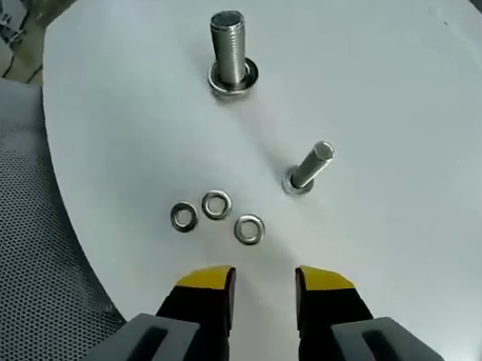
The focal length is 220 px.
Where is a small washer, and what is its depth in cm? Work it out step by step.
Position in the image: (216, 194)
Endpoints: (202, 205), (231, 205)
Size in the image = 231 - 202 = 29 px
Real size ~ 1.9 cm
Depth = focal length * real size / size in the image = 220 * 1.9 / 29 = 14.4 cm
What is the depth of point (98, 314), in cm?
11.8
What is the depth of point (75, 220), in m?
0.134
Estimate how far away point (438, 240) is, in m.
0.137
